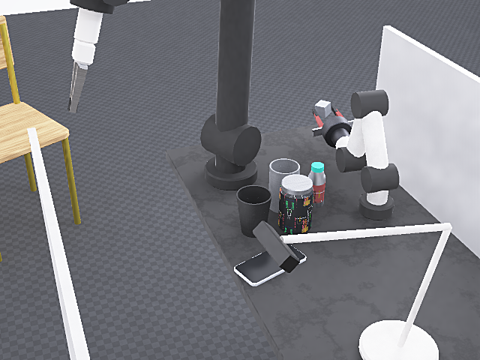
Determine whether the jar at (295, 204) is located at a distance greater than 3 feet from the camera. Write 1 for yes and 0 for no.
Answer:
1
Please compute the straight-line distance between the spot at (283, 117) and the cup at (253, 211). Use feet. Roughly is fine.
Answer:
~8 feet.
How far off is the phone at (262, 267) from whoever took this picture in feet? Roughly is fine.
Answer:
~5 feet.
Taking 8.5 feet as the threshold, is the spot at (364, 14) beyond it from the camera? Write 1 for yes and 0 for no.
Answer:
1
How much distance separates the camera from the bottle at (318, 184) in feet? Roughly is fine.
Answer:
~5 feet.
Report the depth value at the cup at (253, 211). Use feet. Roughly is fine.
Answer:
~5 feet.
